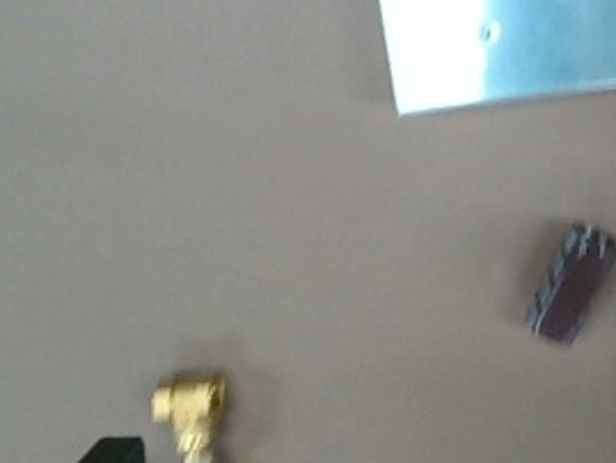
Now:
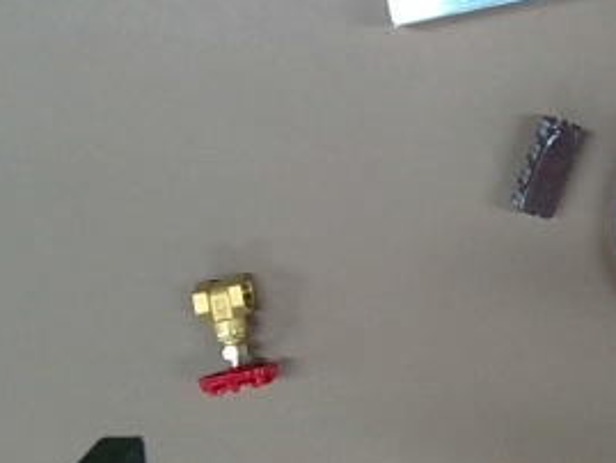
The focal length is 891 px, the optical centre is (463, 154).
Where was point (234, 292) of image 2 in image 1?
[201, 398]
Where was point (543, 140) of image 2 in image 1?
[569, 252]
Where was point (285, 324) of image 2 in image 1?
[257, 435]
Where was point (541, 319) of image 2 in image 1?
[552, 454]
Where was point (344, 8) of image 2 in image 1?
[346, 80]
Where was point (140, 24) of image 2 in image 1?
[111, 82]
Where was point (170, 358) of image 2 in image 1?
hidden
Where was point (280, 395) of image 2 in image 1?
out of view
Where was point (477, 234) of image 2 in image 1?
[484, 352]
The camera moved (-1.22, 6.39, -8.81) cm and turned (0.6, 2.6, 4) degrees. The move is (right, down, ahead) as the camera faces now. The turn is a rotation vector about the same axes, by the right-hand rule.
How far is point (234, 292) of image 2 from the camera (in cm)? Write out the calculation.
Same point in image 1: (201, 398)
Lens distortion: small
Without the rotation = (201, 398) rotated by (-0.6, -2.6, -4) degrees = (174, 431)
Shift in y = 431 - 292 = 139 px
Pixels from centre = 431 - 154 = 277 px
Depth = (focal length * move down - pixels from centre * move ahead) / shift = (891 * 6.39 - 277 * (-8.81)) / 139 = (5693.49 - (-2440.37)) / 139 = 8133.86 / 139 = 58.5 cm
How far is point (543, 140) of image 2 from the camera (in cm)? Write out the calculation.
Same point in image 1: (569, 252)
Lens distortion: small
Without the rotation = (569, 252) rotated by (-0.6, -2.6, -4) degrees = (535, 255)
Shift in y = 255 - 140 = 115 px
Pixels from centre = 255 - 154 = 101 px
Depth = (focal length * move down - pixels from centre * move ahead) / shift = (891 * 6.39 - 101 * (-8.81)) / 115 = (5693.49 - (-889.81)) / 115 = 6583.3 / 115 = 57.2 cm
